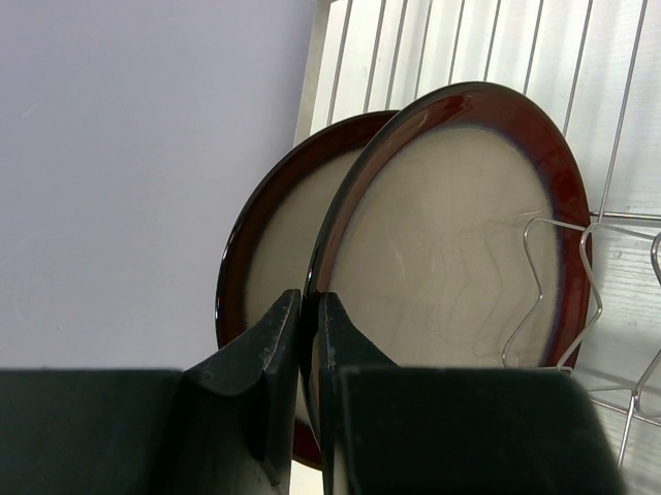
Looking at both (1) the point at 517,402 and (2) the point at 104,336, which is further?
(2) the point at 104,336

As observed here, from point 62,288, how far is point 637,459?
1.420ft

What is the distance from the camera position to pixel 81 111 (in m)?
0.33

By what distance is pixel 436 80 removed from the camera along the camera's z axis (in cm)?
35.0

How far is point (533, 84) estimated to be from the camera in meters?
0.29

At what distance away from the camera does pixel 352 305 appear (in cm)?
16.4

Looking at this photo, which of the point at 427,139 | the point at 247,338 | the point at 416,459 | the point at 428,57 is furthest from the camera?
the point at 428,57

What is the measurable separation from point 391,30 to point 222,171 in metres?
0.22

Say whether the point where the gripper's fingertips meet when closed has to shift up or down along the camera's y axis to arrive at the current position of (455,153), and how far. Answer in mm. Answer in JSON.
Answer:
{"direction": "up", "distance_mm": 63}

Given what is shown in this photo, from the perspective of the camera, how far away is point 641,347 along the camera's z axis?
23.5 cm

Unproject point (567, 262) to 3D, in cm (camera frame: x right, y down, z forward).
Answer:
(14.4, 0.5, 24.0)

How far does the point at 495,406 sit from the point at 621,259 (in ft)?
0.89

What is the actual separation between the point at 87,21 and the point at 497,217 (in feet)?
1.16

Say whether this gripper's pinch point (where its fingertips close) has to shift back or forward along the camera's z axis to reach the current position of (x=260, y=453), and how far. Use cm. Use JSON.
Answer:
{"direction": "back", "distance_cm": 7.9}

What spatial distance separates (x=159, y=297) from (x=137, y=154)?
141 millimetres

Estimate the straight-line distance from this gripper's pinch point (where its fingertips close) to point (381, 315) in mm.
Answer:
38

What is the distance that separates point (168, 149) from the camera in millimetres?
390

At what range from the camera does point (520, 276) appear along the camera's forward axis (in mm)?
221

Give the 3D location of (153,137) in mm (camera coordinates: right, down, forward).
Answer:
(-163, -110, 377)

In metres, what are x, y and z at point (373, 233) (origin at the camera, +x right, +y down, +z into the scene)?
(0.019, -0.008, 0.165)

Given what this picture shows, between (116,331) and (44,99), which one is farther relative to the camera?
(116,331)

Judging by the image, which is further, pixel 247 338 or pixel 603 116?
pixel 603 116

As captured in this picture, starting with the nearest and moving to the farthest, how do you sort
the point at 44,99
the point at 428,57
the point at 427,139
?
the point at 427,139
the point at 44,99
the point at 428,57

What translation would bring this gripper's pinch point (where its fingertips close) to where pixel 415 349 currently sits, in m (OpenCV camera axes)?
(0.046, 0.027, 0.035)

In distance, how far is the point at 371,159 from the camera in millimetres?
146

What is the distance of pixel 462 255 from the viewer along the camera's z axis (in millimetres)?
195

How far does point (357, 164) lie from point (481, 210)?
0.09 metres
